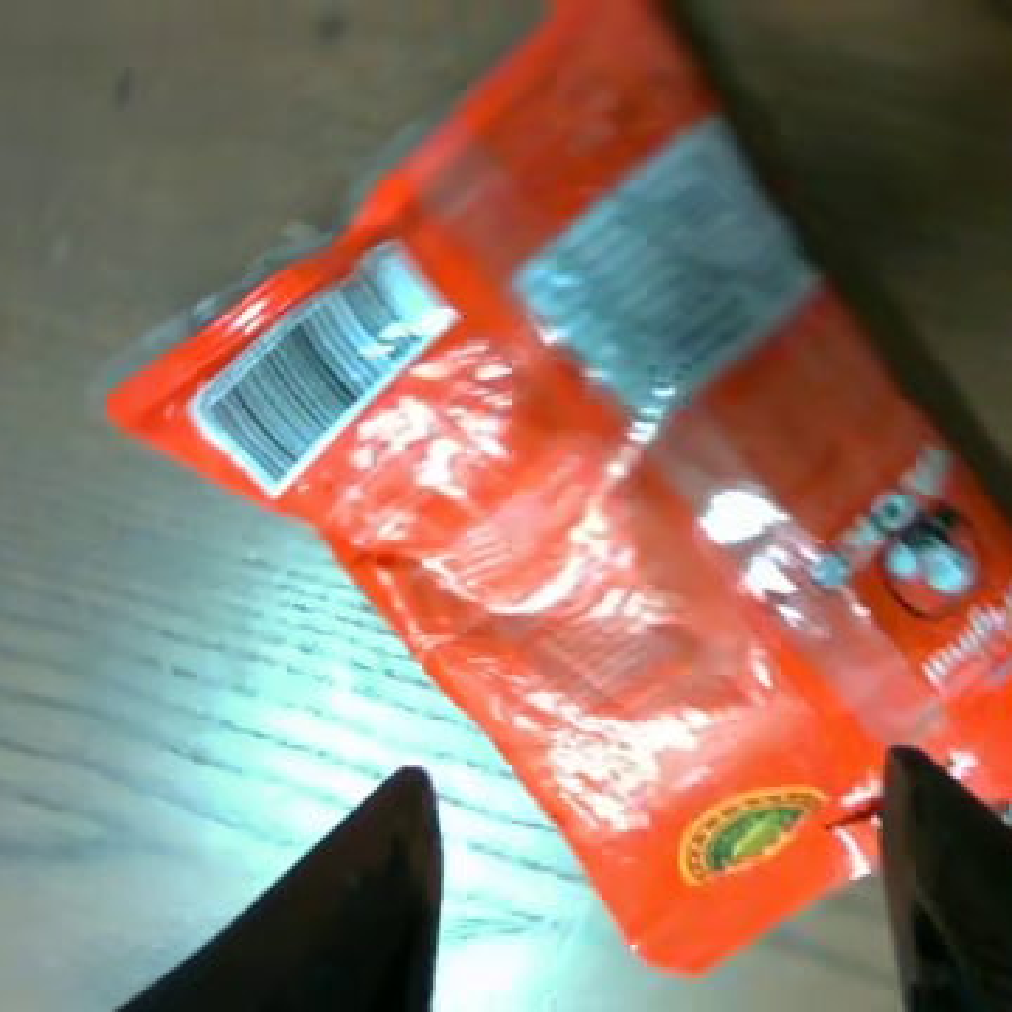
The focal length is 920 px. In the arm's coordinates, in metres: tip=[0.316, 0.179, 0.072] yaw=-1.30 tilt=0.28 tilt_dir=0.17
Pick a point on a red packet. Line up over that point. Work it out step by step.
Red packet: at (647, 535)
Going straight down, the gripper lands at: (628, 658)
Error right in the image ≈ 0.003 m
Error up in the image ≈ 0.021 m
Image right, in the arm's axes = (cos(yaw), sin(yaw)) = (cos(-1.30), sin(-1.30)) = (0.267, -0.964)
Image up, in the arm's axes = (-sin(yaw), cos(yaw)) = (0.964, 0.267)
Move = error right × image right + error up × image up = 0.003 × (0.267, -0.964) + 0.021 × (0.964, 0.267) = (0.021, 0.003) m
Target = tip + move = (0.316, 0.179) + (0.021, 0.003) = (0.337, 0.182) m
Length of the move = √(0.021² + 0.003²) = 0.021 m
Already lined up (within 0.02 m)? 0.021 ≥ 0.02, so no
